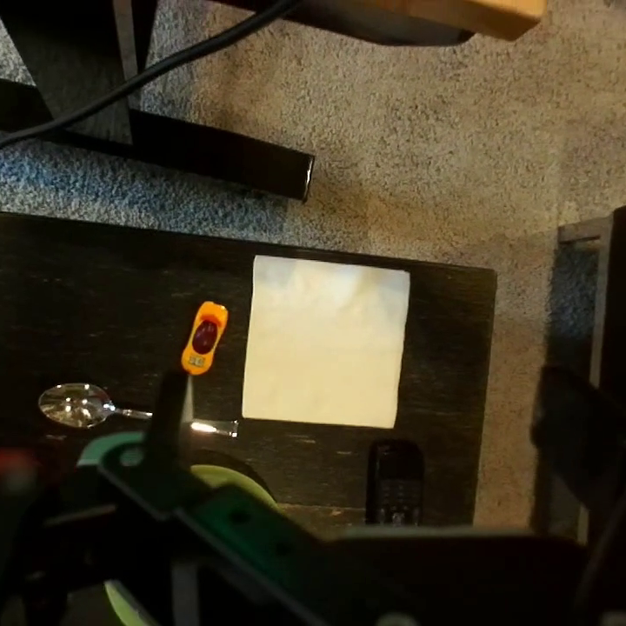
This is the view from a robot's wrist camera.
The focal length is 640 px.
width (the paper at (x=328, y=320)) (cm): 16.4
